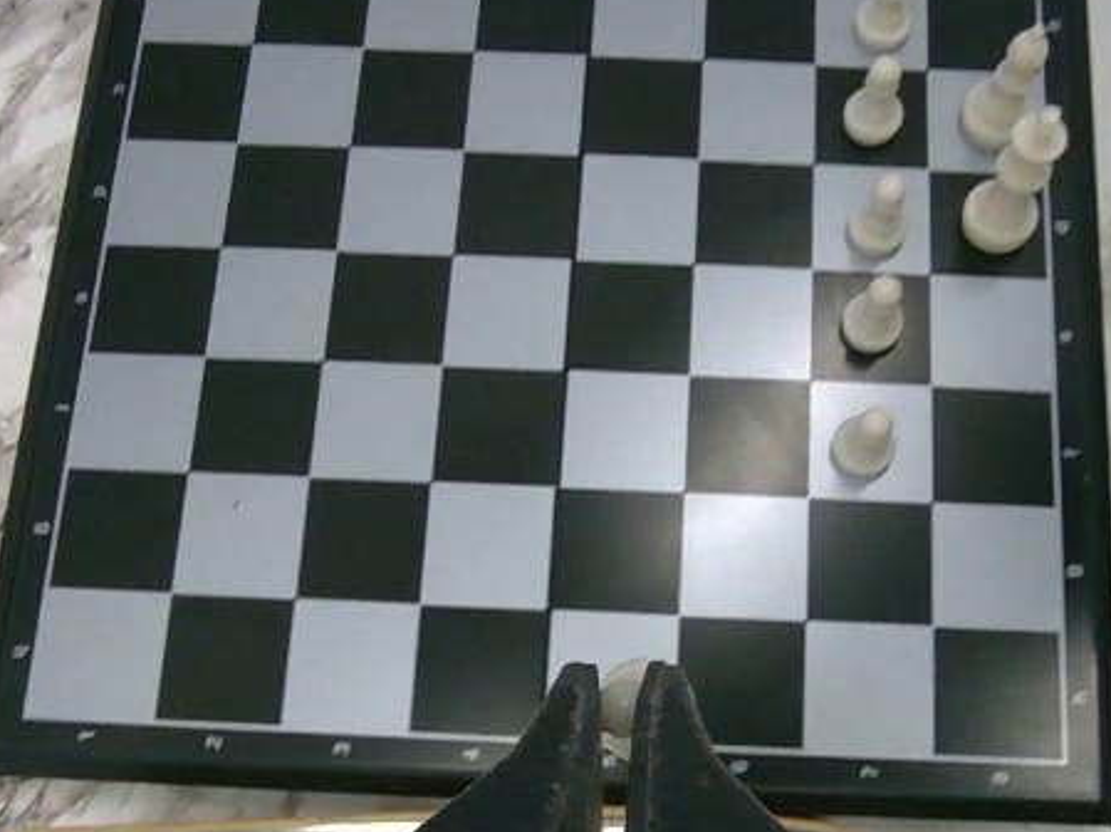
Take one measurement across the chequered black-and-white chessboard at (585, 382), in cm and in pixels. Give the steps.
True span ≈ 27.9 cm
Edges: (35, 382), (1099, 382)
Span in pixels = 1099 − 35 = 1064 px
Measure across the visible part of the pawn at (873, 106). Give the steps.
True span ≈ 2.1 cm
Edges: (873, 65), (873, 144)
Span in pixels = 144 − 65 = 79 px
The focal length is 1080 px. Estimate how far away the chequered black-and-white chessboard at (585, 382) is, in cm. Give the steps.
Depth = focal length × true span ÷ span in pixels = 1080 × 27.9 ÷ 1064 = 28.3 cm
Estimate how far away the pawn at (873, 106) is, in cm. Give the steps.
Depth = focal length × true span ÷ span in pixels = 1080 × 2.1 ÷ 79 = 28.7 cm
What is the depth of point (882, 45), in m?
0.300
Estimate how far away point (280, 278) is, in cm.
28.6
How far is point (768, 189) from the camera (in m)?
0.291
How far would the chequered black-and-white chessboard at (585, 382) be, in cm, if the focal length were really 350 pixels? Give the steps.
Depth = focal length × true span ÷ span in pixels = 350 × 27.9 ÷ 1064 = 9.2 cm
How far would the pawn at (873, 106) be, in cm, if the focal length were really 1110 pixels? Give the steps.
Depth = focal length × true span ÷ span in pixels = 1110 × 2.1 ÷ 79 = 29.5 cm
